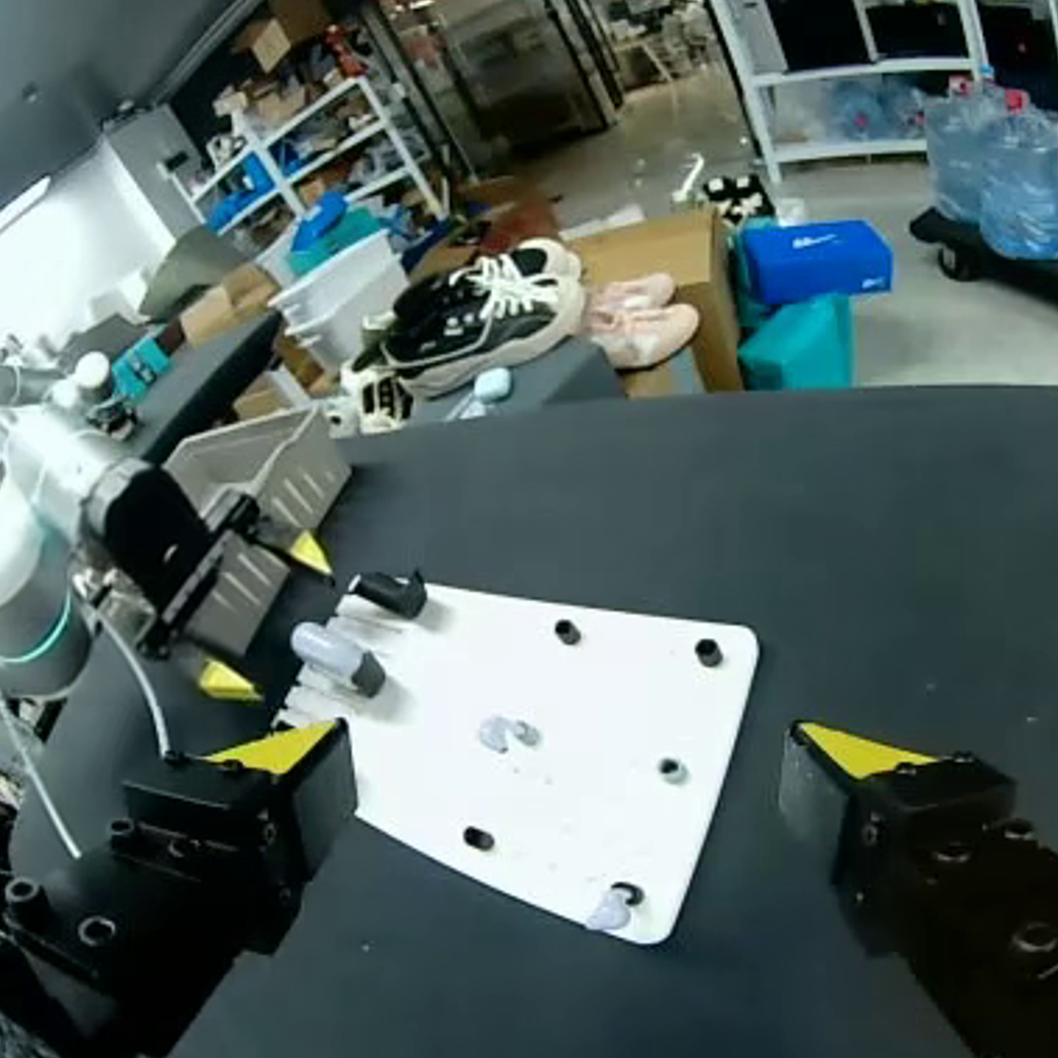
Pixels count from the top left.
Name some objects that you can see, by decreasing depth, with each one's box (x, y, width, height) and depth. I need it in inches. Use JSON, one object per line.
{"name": "large plastic water bottle", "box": [924, 78, 64, 145], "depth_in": 45.6}
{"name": "blue box", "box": [743, 221, 150, 83], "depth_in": 45.1}
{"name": "cardboard box", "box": [569, 209, 174, 182], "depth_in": 44.9}
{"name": "teal box", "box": [740, 293, 114, 98], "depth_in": 44.3}
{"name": "pink sneaker", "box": [589, 274, 87, 39], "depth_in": 38.2}
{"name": "pink sneaker", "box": [589, 304, 112, 67], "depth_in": 34.9}
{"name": "black and white sneaker", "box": [394, 237, 187, 92], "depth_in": 33.0}
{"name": "black and white sneaker", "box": [382, 257, 204, 142], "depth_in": 30.6}
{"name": "grey plastic crate", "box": [165, 408, 187, 248], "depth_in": 19.1}
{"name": "white board with holes", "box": [282, 586, 477, 358], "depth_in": 10.6}

